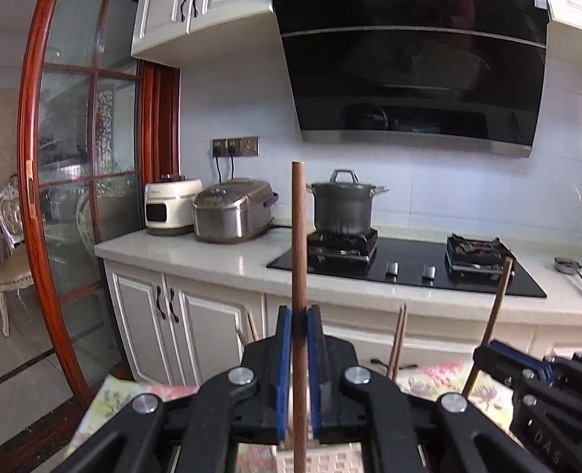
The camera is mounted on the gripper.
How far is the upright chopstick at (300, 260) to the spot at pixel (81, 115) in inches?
56.3 inches
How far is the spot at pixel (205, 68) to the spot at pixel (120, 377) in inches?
65.1 inches
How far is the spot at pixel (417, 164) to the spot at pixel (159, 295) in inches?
42.8 inches
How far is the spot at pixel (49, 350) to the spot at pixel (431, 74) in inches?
102.0 inches
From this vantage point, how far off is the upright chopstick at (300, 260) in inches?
5.6 inches
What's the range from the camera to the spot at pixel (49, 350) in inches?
60.9 inches
